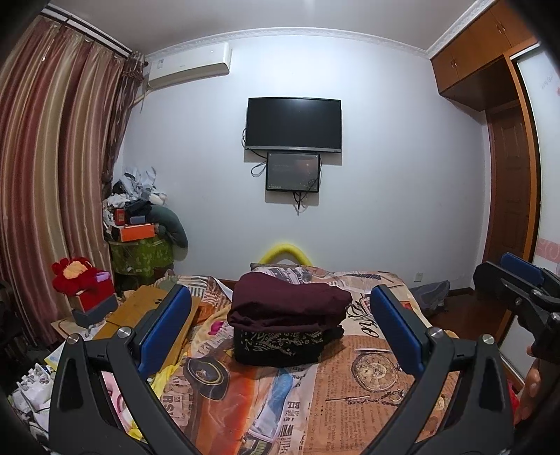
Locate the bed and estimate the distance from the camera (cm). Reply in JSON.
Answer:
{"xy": [350, 396], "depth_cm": 34.3}

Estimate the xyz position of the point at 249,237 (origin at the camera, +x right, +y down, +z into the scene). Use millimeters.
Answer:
(-254, 90, 1715)

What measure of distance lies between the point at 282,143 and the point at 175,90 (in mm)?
1206

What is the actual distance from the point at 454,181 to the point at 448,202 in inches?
8.12

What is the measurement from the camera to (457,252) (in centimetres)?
159.1

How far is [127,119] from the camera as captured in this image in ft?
5.17

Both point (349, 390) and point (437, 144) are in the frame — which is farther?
point (437, 144)

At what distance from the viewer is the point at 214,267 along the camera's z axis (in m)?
1.78

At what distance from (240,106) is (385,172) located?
1.28 meters

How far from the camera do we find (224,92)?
5.015ft

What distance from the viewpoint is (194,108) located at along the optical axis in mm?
1570

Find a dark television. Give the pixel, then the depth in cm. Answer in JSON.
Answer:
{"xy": [293, 124], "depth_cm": 147.6}

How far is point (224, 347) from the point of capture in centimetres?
53.1

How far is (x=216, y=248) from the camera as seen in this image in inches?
68.94

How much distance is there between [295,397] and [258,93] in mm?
1867

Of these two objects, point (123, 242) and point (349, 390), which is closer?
point (349, 390)

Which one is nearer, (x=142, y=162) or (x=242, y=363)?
(x=242, y=363)

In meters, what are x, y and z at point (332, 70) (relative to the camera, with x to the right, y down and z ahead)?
(0.433, -1.302, 1.421)

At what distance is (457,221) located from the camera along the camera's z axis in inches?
60.76
